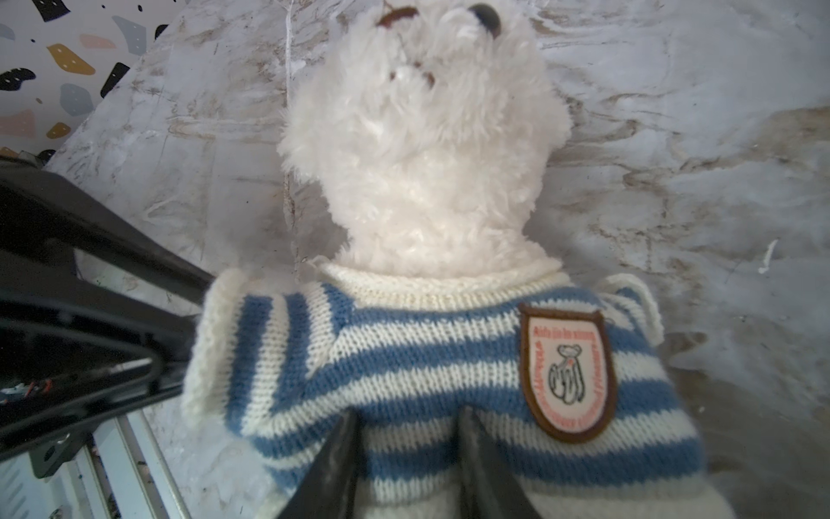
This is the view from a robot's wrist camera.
Of the badge at <566, 373> and the blue-and-white striped shirt at <404, 359>, the one closer to the gripper's fingertips is the blue-and-white striped shirt.
